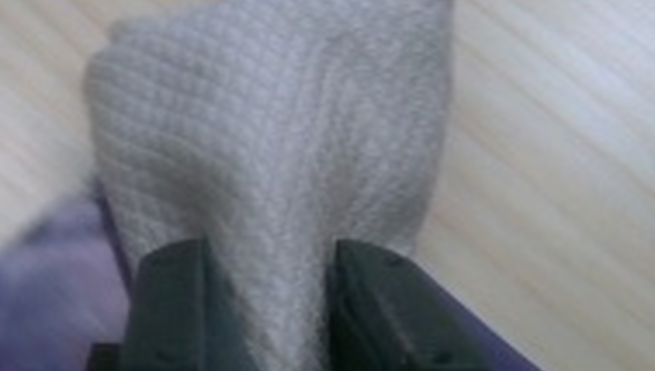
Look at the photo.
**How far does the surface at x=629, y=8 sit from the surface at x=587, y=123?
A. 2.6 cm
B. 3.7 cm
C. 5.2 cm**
B. 3.7 cm

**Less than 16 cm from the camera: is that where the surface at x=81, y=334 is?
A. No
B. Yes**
B. Yes

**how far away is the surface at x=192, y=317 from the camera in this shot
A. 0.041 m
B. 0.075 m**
B. 0.075 m

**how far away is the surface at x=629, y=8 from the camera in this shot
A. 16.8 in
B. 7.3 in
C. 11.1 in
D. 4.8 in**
B. 7.3 in

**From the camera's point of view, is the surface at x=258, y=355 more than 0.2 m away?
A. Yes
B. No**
B. No

